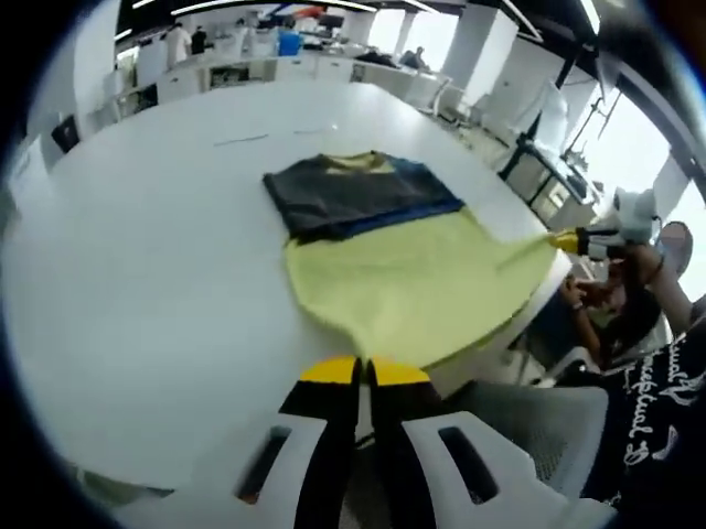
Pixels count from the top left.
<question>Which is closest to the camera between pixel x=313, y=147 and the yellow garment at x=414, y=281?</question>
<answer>the yellow garment at x=414, y=281</answer>
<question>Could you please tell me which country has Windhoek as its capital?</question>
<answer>Windhoek is the capital of Namibia.</answer>
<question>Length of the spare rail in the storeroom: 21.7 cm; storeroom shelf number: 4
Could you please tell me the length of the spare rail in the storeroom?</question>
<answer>The spare rail in the storeroom is 21.7 cm long.</answer>
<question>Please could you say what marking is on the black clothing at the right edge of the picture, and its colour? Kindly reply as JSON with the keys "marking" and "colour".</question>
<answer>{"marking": "lettering", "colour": "white"}</answer>
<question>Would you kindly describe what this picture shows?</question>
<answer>A wide-angle view of a bright workspace shows a yellow and dark shirt on a white table, held by two grippers with yellow tips, with a person partly visible at the right.</answer>
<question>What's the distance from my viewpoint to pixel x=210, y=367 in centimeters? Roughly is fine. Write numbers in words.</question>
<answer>eighteen centimetres</answer>
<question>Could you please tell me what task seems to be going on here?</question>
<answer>Two grippers seem to be folding or spreading out a shirt on a table.</answer>
